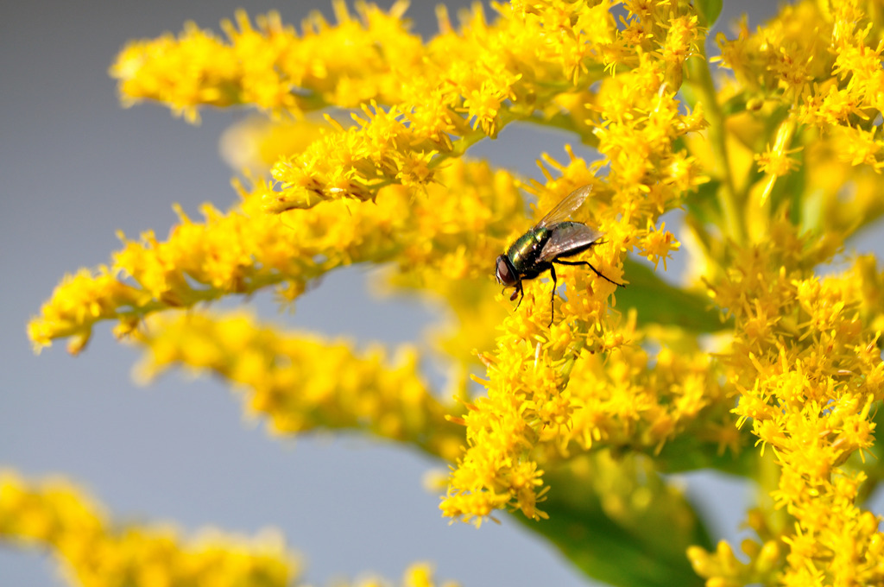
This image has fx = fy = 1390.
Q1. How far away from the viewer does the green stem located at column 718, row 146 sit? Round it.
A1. 0.10m

